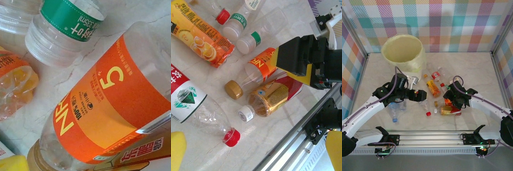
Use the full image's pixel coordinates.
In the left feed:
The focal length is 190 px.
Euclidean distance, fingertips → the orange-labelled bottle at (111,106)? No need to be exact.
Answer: 3cm.
